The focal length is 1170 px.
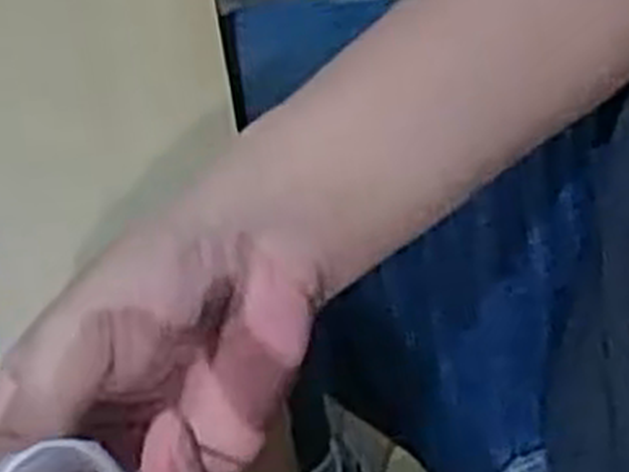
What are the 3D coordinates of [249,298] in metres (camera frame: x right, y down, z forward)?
(-0.021, 0.019, 0.375)

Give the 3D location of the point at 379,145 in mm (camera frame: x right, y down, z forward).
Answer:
(22, -31, 400)

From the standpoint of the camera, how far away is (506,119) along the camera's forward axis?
1.352 ft

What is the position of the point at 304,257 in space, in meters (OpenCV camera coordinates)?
(-0.003, 0.007, 0.384)

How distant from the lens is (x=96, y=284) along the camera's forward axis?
351 mm

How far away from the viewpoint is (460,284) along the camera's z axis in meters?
0.479

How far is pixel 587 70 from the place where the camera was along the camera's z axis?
0.418 meters

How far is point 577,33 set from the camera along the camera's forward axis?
41.7 centimetres

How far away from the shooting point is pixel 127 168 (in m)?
0.534

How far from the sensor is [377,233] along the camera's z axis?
15.64 inches

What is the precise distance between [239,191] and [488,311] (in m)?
0.139

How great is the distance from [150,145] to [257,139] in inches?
5.95

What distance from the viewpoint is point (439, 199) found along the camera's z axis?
40.5 cm

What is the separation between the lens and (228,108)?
0.534 m
